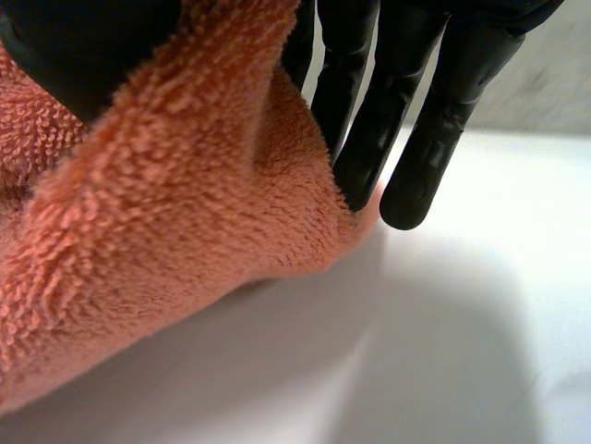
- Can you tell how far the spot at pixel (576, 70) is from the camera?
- The depth is 487 mm.
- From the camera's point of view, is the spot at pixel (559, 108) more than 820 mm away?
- No.
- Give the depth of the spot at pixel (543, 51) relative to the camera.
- About 497 mm from the camera.
